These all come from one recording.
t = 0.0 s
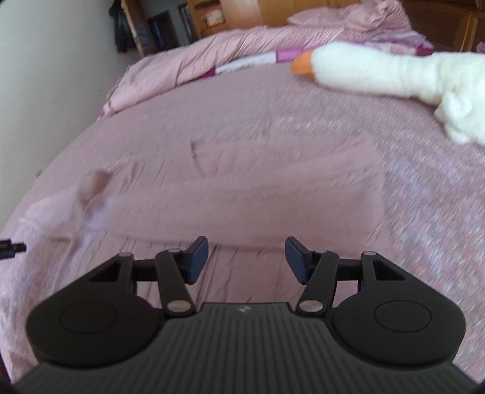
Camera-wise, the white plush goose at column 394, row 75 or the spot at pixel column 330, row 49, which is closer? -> white plush goose at column 394, row 75
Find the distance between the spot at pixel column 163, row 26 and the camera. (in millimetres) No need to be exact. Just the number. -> 2843
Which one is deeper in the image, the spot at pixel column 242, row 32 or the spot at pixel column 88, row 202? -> spot at pixel column 242, row 32
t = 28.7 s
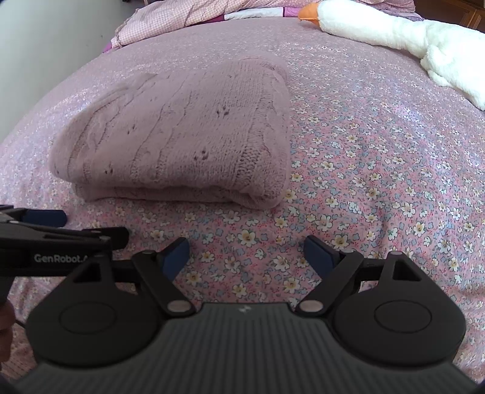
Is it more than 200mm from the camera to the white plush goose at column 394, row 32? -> Yes
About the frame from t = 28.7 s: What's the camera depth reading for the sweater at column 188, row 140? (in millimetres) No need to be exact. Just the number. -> 142
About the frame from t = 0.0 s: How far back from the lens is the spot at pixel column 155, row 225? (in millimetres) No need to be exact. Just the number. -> 271
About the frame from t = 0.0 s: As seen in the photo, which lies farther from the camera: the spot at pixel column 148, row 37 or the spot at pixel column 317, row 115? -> spot at pixel column 148, row 37
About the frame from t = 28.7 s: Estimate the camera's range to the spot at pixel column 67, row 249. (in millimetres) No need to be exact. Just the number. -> 88
